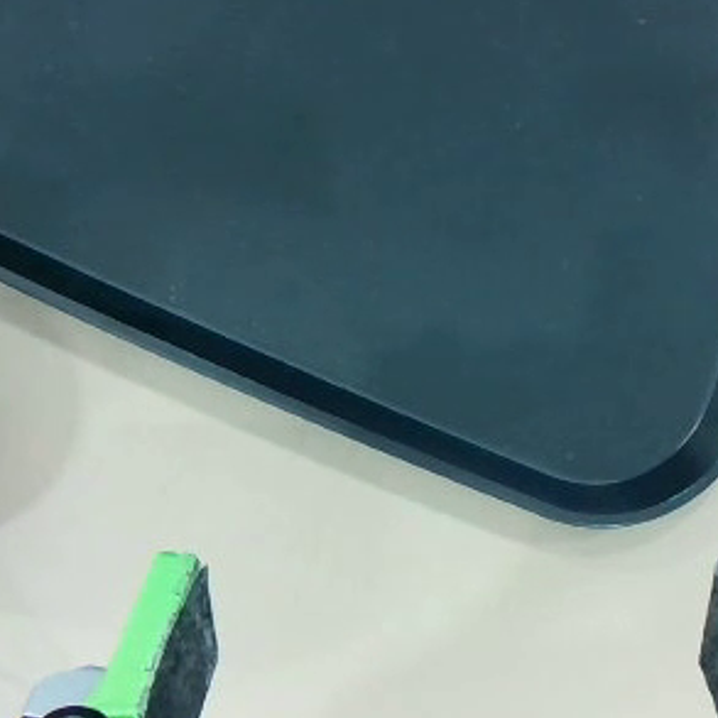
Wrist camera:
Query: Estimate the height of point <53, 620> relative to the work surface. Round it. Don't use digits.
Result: zero centimetres
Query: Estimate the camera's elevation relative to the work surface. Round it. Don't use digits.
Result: thirty-one centimetres
